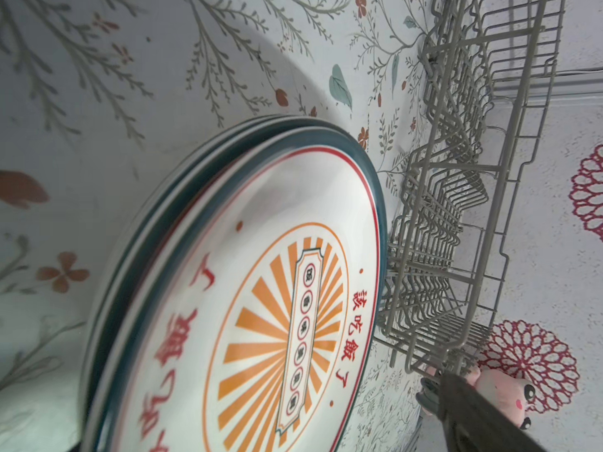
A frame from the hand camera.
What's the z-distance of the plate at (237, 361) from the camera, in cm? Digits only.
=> 10.9
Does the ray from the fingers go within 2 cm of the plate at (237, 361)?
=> No.
